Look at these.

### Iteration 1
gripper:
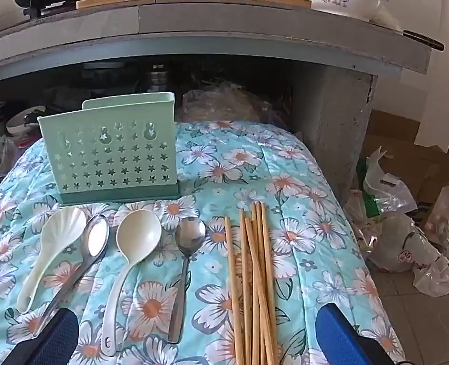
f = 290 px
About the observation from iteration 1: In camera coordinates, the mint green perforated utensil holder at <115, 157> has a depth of 0.377 m.
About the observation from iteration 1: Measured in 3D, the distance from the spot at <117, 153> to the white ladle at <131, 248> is 0.133 m.

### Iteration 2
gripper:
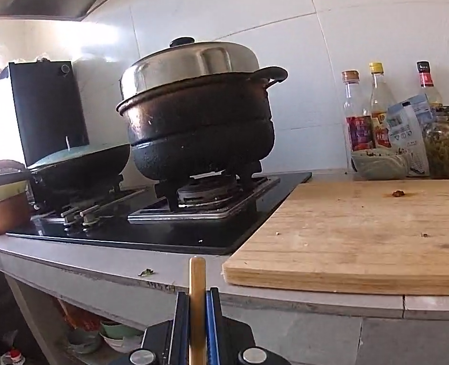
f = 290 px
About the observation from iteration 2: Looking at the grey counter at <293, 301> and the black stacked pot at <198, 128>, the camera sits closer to the grey counter.

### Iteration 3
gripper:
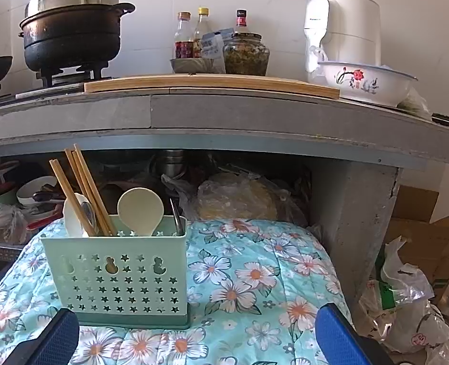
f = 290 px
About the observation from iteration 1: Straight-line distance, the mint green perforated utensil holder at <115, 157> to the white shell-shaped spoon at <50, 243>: 0.145 m.
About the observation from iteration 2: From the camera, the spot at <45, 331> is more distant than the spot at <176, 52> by 0.336 m.
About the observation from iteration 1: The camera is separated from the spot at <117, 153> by 0.374 m.
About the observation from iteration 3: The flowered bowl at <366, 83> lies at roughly 0.484 m from the camera.
